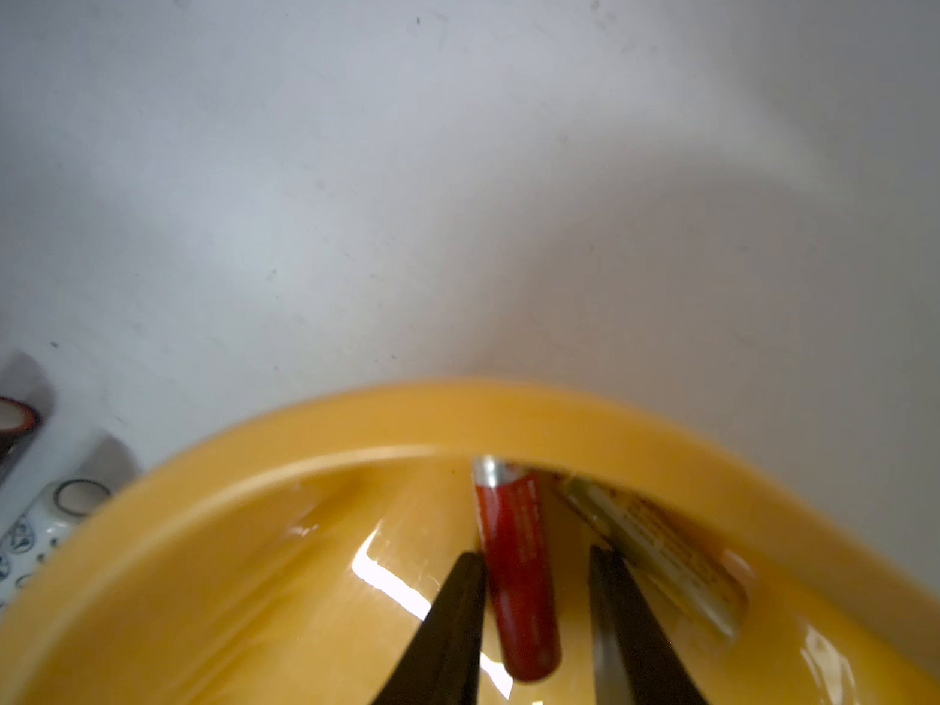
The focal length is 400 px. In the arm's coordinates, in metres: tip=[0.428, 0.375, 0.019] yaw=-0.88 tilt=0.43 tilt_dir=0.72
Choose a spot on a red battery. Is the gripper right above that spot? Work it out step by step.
Red battery: at (517, 578)
Spot straight below the gripper: (532, 573)
Error right in the picture ≈ -0.003 m
Error up in the picture ≈ 0.005 m
Picture right, in the arm's axes = (cos(yaw), sin(yaw)) = (cos(-0.88), sin(-0.88)) = (0.637, -0.771)
Picture up, in the arm's axes = (-sin(yaw), cos(yaw)) = (0.771, 0.637)
Move = error right · picture right + error up · picture up = -0.003 · (0.637, -0.771) + 0.005 · (0.771, 0.637) = (0.002, 0.005) m
Target = tip + move = (0.428, 0.375) + (0.002, 0.005) = (0.430, 0.380) m
Distance to move = √(0.002² + 0.005²) = 0.005 m
Lined up (within 0.02 m)? 0.005 < 0.02, so yes
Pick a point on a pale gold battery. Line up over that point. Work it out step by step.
Pale gold battery: at (660, 546)
Spot straight below the gripper: (532, 573)
Error right in the picture ≈ 0.027 m
Error up in the picture ≈ 0.011 m
Picture right, in the arm's axes = (cos(yaw), sin(yaw)) = (cos(-0.88), sin(-0.88)) = (0.637, -0.771)
Picture up, in the arm's axes = (-sin(yaw), cos(yaw)) = (0.771, 0.637)
Move = error right · picture right + error up · picture up = 0.027 · (0.637, -0.771) + 0.011 · (0.771, 0.637) = (0.026, -0.014) m
Target = tip + move = (0.428, 0.375) + (0.026, -0.014) = (0.454, 0.361) m
Distance to move = √(0.026² + (-0.014)²) = 0.030 m
Already lined up (within 0.02 m)? 0.030 ≥ 0.02, so no
